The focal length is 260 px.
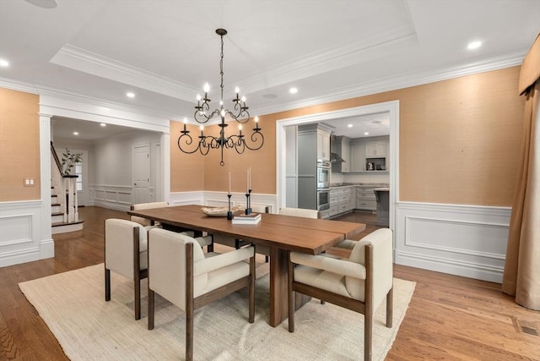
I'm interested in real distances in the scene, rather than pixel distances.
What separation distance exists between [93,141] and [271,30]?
980 cm

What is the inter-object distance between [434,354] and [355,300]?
0.69m

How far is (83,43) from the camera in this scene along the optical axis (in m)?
2.91

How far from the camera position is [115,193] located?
8758mm

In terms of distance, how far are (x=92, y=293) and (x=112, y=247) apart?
2.27 ft

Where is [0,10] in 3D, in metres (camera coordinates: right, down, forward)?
(-2.20, -1.38, 2.08)

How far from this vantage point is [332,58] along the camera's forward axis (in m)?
3.21

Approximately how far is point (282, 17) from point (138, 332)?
9.91 feet

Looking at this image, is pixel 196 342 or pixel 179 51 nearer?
pixel 196 342

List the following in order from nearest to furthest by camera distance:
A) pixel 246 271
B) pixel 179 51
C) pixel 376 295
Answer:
pixel 376 295, pixel 246 271, pixel 179 51

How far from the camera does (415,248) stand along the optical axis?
343cm

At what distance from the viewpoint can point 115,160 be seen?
8.70m

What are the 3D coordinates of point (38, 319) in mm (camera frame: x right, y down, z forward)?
(-1982, 1191, 2186)

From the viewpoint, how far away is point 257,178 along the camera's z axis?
511cm

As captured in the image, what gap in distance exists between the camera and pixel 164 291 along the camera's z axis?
6.11 ft

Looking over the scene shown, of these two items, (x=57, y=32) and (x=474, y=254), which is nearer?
(x=57, y=32)

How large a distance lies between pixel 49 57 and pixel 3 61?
2.04 ft

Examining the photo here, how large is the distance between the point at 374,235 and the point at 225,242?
1618 millimetres

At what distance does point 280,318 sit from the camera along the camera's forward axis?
2104 mm

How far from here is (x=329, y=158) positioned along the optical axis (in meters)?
6.96

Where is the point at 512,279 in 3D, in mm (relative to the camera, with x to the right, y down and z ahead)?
(2441, 993, 2570)

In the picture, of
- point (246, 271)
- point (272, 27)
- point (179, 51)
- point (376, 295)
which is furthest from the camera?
point (179, 51)

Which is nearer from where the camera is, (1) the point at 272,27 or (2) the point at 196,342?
(2) the point at 196,342
